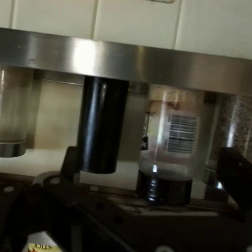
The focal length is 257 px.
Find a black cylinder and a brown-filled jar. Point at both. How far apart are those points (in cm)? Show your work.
Black cylinder: pixel (102, 122), depth: about 21.8 cm
Brown-filled jar: pixel (238, 129), depth: about 20.8 cm
Difference in the image plane: about 11.1 cm
Depth difference = 21.8 - 20.8 = 1.0 cm
Distance = sqrt(difference in the image plane^2 + depth difference^2) = sqrt(11.1^2 + 1.0^2) = 11.1 cm
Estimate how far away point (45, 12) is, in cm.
26.2
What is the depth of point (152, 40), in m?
0.262
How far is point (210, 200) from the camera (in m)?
0.268
